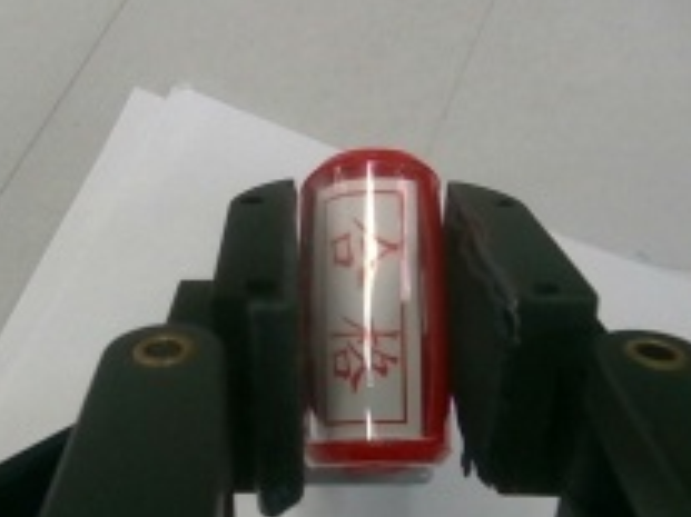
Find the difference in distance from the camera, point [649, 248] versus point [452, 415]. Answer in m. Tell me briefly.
About 0.072 m.
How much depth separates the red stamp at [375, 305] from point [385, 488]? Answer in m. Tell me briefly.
Looks like 0.050 m.
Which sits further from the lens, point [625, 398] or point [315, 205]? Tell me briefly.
Point [315, 205] is further.
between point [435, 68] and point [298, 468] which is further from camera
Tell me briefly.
The more distant is point [435, 68].
